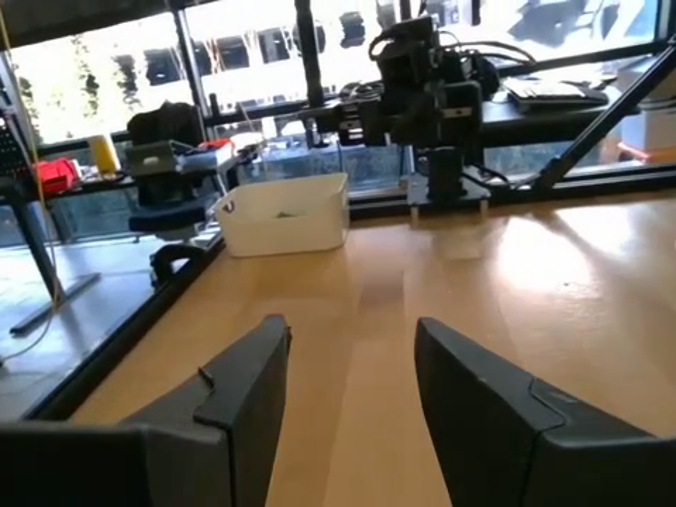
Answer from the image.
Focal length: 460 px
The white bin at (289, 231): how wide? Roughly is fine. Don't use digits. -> One hundred ninety-one millimetres.
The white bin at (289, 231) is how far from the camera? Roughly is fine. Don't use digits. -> Six hundred seventy-five millimetres.
